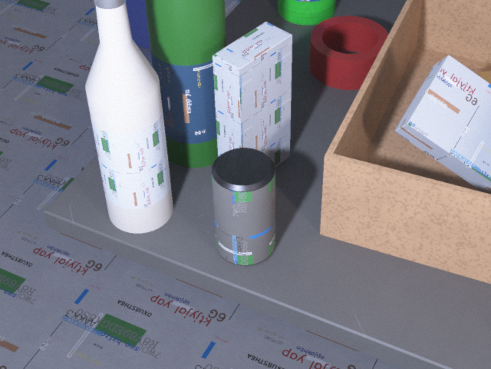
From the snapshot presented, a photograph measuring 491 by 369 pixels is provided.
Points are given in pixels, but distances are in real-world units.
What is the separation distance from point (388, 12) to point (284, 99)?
38.4cm

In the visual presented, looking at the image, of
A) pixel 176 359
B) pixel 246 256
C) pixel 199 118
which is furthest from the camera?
pixel 176 359

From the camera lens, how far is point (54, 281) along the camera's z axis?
5.897ft

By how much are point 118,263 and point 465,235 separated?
3.471 ft

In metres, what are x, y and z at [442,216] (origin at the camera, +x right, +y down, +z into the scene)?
(0.203, 0.033, 0.898)

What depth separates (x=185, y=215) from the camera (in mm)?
1017

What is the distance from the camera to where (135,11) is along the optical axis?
7.591ft

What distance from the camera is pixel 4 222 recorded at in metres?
1.923

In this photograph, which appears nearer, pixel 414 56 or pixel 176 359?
pixel 414 56

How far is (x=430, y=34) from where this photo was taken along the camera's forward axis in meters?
1.223

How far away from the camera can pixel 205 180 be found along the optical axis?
3.477 feet

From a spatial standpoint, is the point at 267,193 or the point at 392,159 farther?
the point at 392,159

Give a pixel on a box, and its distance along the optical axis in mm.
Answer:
(255, 92), 961 mm

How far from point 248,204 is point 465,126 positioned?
0.250m

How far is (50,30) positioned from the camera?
8.088 ft

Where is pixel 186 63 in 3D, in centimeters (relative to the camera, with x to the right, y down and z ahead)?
(-6.6, -13.4, 96.6)

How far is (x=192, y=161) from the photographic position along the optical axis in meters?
1.068

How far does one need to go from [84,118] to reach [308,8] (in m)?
1.032
